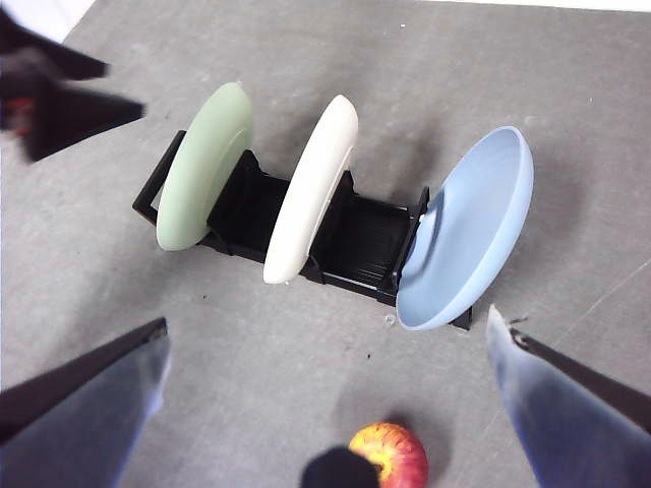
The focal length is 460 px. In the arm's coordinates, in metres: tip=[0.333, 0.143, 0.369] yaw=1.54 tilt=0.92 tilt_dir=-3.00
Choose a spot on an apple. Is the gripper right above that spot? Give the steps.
Apple: at (397, 452)
Spot straight below the gripper: (403, 448)
Gap right in the picture ≈ -0.006 m
Gap up in the picture ≈ -0.003 m
Picture right, in the arm's axes = (cos(yaw), sin(yaw)) = (cos(1.54), sin(1.54)) = (0.031, 1.000)
Picture up, in the arm's axes = (-sin(yaw), cos(yaw)) = (-1.000, 0.031)
Move = gap right × picture right + gap up × picture up = -0.006 × (0.031, 1.000) + (-0.003) × (-1.000, 0.031) = (0.003, -0.006) m
New position = tip + move = (0.333, 0.143) + (0.003, -0.006) = (0.336, 0.137) m
Length of the move = √(0.003² + (-0.006)²) = 0.007 m
Lined up (within 0.02 m)? 0.007 < 0.02, so yes
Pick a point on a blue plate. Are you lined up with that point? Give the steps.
Blue plate: at (471, 226)
Spot straight below the gripper: (403, 448)
Gap right in the picture ≈ 0.076 m
Gap up in the picture ≈ 0.182 m
Picture right, in the arm's axes = (cos(yaw), sin(yaw)) = (cos(1.54), sin(1.54)) = (0.031, 1.000)
Picture up, in the arm's axes = (-sin(yaw), cos(yaw)) = (-1.000, 0.031)
Move = gap right × picture right + gap up × picture up = 0.076 × (0.031, 1.000) + 0.182 × (-1.000, 0.031) = (-0.180, 0.082) m
New position = tip + move = (0.333, 0.143) + (-0.180, 0.082) = (0.153, 0.225) m
Length of the move = √((-0.180)² + 0.082²) = 0.198 m
Lined up (within 0.02 m)? 0.198 ≥ 0.02, so no
